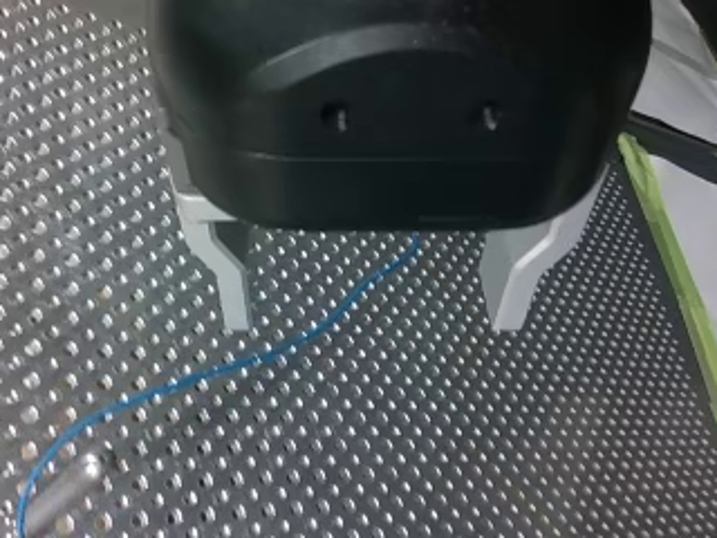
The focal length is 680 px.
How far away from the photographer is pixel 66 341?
39.4 centimetres

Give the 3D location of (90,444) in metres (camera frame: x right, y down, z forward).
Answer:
(-0.151, 0.099, 0.374)

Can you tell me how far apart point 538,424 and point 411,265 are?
173 millimetres

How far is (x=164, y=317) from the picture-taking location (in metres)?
0.44

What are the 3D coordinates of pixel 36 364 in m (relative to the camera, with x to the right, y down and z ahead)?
(-0.184, 0.054, 0.379)

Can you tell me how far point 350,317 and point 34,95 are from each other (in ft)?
0.89

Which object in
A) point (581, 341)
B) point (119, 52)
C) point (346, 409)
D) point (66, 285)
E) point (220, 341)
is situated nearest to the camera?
point (66, 285)

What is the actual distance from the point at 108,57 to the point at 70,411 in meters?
0.27

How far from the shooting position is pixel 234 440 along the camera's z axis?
425 mm

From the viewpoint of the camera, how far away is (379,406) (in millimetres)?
500

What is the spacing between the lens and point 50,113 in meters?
0.46

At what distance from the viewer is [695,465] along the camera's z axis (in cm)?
68.4

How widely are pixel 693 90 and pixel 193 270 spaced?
96.7 centimetres

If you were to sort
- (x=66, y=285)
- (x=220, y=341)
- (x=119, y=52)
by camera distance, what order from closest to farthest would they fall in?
(x=66, y=285) → (x=220, y=341) → (x=119, y=52)

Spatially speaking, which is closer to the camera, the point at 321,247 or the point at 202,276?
the point at 202,276

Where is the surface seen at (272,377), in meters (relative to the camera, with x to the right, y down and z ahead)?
(-0.059, 0.075, 0.463)

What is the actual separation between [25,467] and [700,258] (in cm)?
81.4

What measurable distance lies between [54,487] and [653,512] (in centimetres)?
50.9

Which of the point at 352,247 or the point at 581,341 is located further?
the point at 581,341

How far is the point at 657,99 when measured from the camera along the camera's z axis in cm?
103.7

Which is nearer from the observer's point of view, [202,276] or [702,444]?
[202,276]

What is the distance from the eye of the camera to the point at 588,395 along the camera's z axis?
0.64m

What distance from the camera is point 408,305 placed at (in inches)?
22.08
